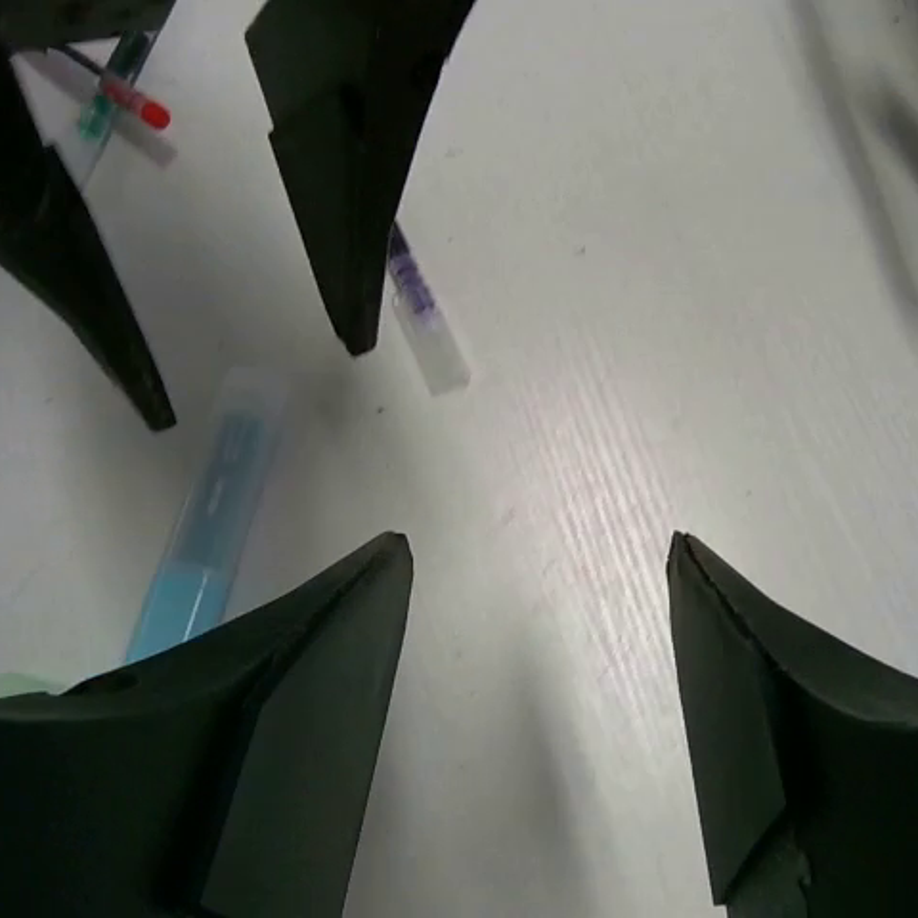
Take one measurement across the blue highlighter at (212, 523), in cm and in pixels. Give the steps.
True size ≈ 2.2 cm
Endpoints: (180, 512), (245, 535)
Apparent size = √((245 − 180)² + (535 − 512)²) = 69 px
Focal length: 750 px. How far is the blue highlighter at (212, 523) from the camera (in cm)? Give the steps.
Distance = focal length × true size ÷ apparent size = 750 × 2.2 ÷ 69 = 23.9 cm
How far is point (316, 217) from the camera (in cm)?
17.4
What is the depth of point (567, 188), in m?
0.311
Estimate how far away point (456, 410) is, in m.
0.280
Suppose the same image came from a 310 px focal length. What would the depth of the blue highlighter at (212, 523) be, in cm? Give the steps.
Distance = focal length × true size ÷ apparent size = 310 × 2.2 ÷ 69 = 9.9 cm
